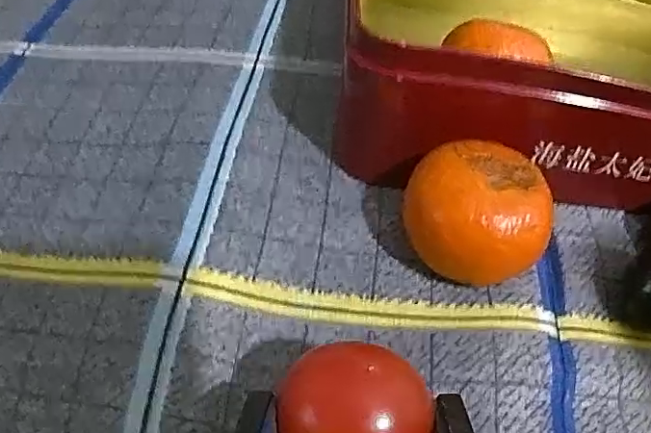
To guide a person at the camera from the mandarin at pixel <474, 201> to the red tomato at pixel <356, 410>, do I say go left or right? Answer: left
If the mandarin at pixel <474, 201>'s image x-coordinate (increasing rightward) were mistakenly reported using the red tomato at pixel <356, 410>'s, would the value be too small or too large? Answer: too small
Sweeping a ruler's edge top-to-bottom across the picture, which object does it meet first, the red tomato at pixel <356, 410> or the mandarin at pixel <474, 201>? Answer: the mandarin
